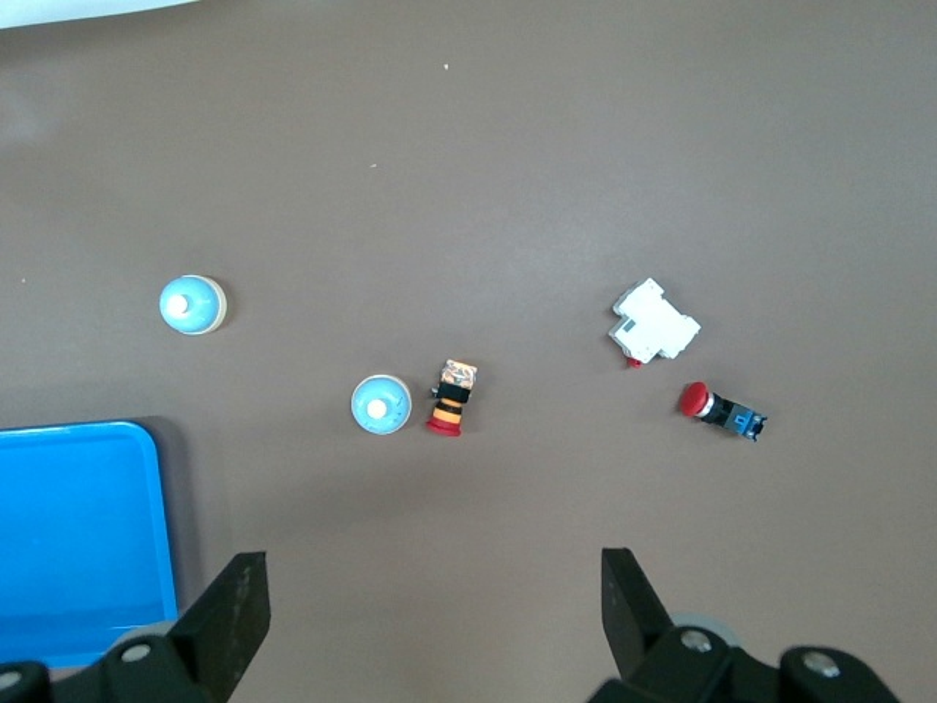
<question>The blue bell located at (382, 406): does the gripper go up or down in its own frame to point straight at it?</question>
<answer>down</answer>
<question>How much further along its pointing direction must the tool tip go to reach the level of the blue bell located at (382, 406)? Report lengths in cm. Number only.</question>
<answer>40.8</answer>
